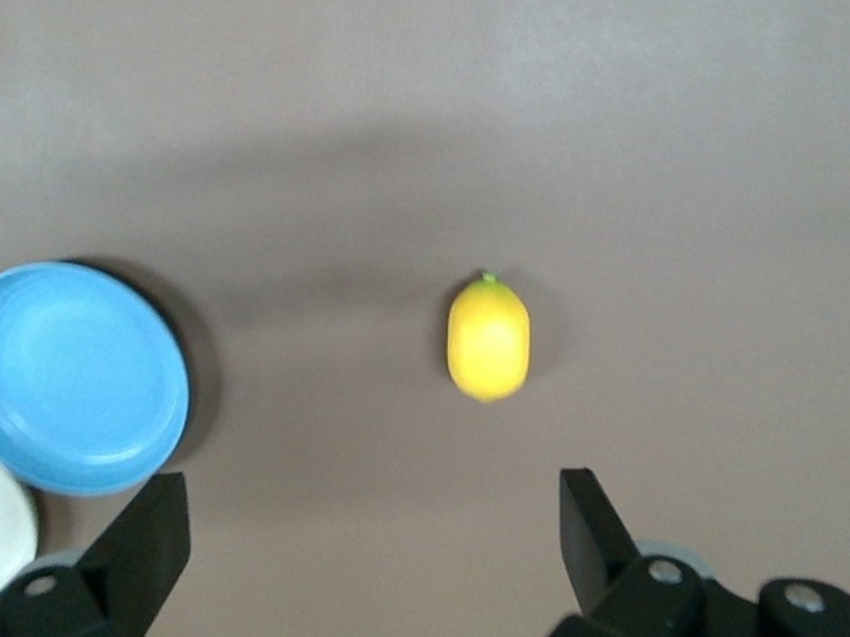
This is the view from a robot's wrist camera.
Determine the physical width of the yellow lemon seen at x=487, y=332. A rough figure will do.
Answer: 6 centimeters
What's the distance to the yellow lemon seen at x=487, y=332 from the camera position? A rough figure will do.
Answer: 43 centimeters
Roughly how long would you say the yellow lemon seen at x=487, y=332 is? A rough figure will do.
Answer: 9 centimeters
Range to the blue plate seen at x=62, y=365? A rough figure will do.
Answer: 51 centimeters
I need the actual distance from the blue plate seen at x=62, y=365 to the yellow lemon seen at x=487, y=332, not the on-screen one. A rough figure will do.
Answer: 35 centimeters
